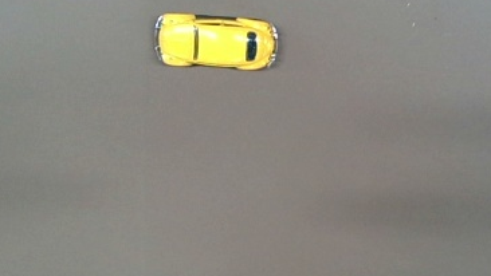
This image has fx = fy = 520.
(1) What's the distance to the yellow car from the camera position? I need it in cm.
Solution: About 46.2 cm
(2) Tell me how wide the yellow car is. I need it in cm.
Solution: About 4.4 cm
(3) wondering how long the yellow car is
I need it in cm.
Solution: About 11.0 cm
